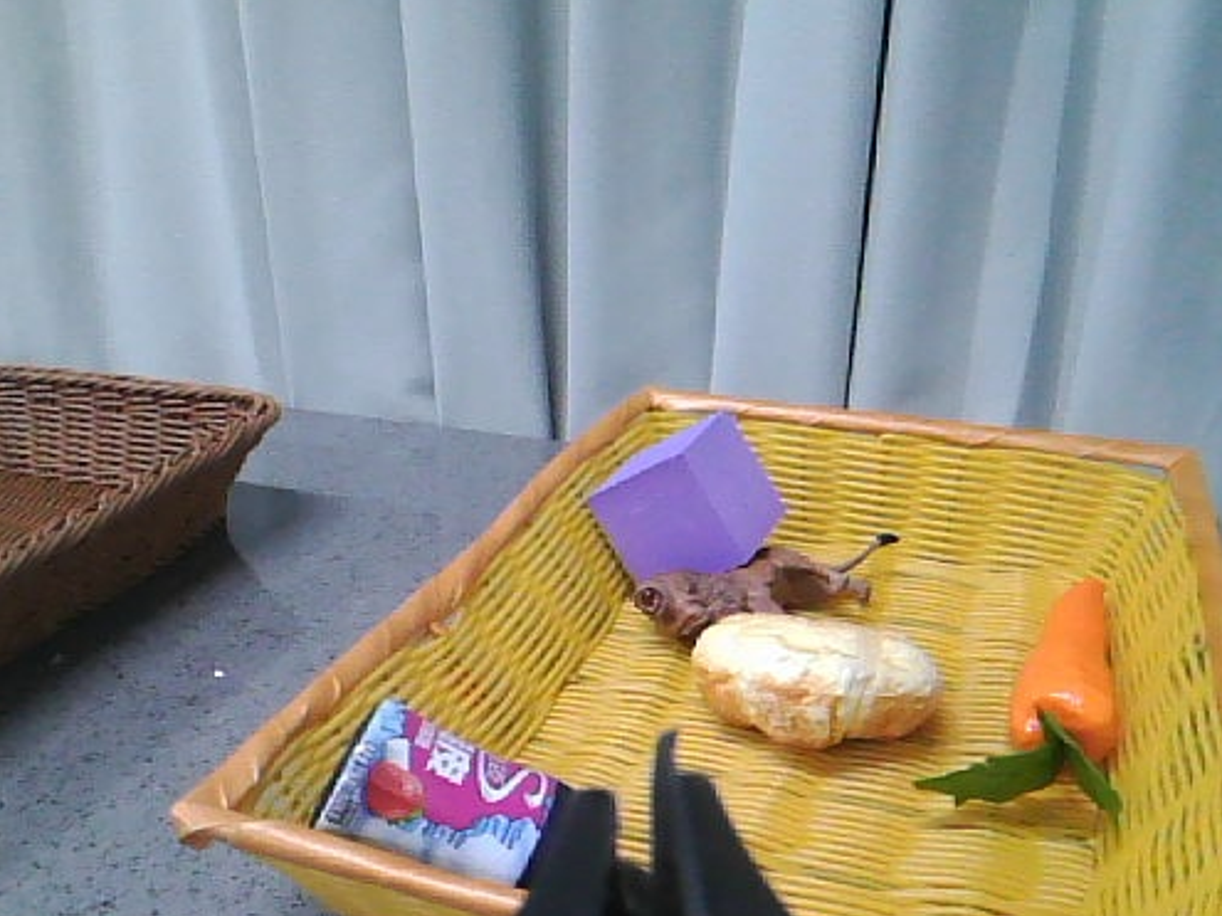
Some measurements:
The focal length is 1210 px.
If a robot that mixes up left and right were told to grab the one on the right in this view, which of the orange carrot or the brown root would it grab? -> the brown root
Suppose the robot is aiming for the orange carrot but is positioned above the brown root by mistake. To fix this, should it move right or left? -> right
